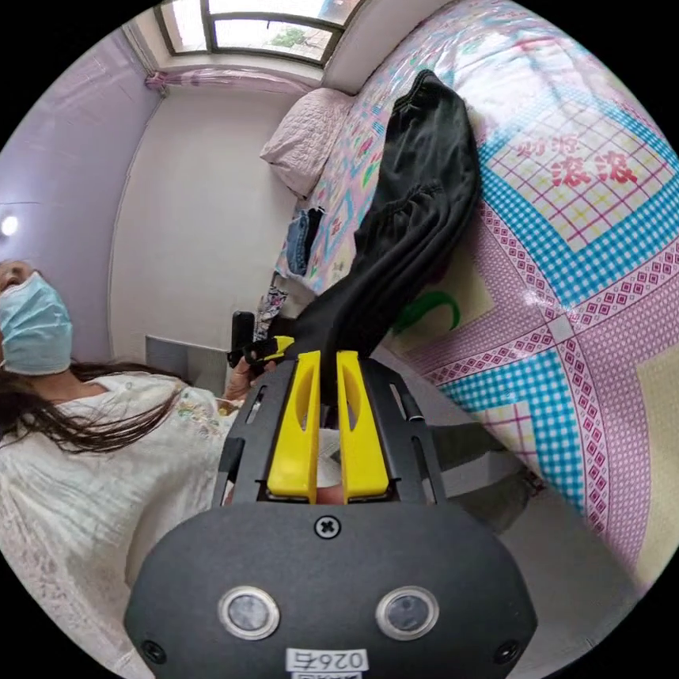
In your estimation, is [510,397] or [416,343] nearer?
[510,397]

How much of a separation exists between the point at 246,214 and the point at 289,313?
3.805 ft

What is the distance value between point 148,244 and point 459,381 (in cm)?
278.0

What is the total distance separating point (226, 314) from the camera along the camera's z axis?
91.20 inches

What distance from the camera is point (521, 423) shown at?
149 millimetres

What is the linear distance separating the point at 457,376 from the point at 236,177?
8.256ft

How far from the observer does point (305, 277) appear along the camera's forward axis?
1.15 meters

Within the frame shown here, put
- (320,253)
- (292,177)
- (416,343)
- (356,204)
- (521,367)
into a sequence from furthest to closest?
1. (292,177)
2. (320,253)
3. (356,204)
4. (416,343)
5. (521,367)

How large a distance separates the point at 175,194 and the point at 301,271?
183.7 cm

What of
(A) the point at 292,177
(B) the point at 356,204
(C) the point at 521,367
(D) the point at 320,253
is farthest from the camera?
(A) the point at 292,177

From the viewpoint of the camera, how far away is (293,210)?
207.9 cm

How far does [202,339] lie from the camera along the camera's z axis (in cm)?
232.4

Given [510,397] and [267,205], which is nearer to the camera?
[510,397]

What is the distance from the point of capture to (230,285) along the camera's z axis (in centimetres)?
220.2

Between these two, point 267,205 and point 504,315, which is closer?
point 504,315

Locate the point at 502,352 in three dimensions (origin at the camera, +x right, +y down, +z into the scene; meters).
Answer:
(0.162, 0.009, 0.188)

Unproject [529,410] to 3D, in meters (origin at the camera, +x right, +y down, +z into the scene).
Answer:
(0.166, 0.057, 0.146)

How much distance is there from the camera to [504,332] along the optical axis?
19.0 centimetres

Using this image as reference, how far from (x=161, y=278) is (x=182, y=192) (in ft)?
3.00

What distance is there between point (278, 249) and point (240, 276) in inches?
19.36

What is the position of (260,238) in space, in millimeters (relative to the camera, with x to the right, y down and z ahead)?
(-798, -1053, 2110)

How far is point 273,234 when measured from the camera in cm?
213.2

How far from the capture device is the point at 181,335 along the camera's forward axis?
7.245ft
